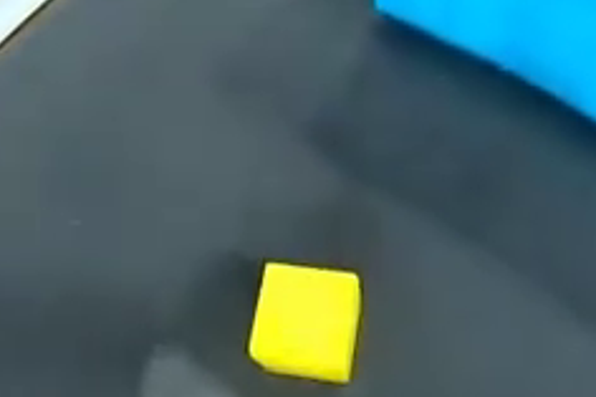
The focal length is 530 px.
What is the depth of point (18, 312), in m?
0.217
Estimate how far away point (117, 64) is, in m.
0.262
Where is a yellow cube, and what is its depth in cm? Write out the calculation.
Location: (306, 317)
Endpoints: (298, 375), (313, 270)
Apparent size = sqrt((313 - 298)**2 + (375 - 270)**2) = 106 px
Physical size ~ 3.4 cm
Distance from the camera = focal length * physical size / apparent size = 530 * 3.4 / 106 = 17.0 cm
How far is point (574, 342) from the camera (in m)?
0.174
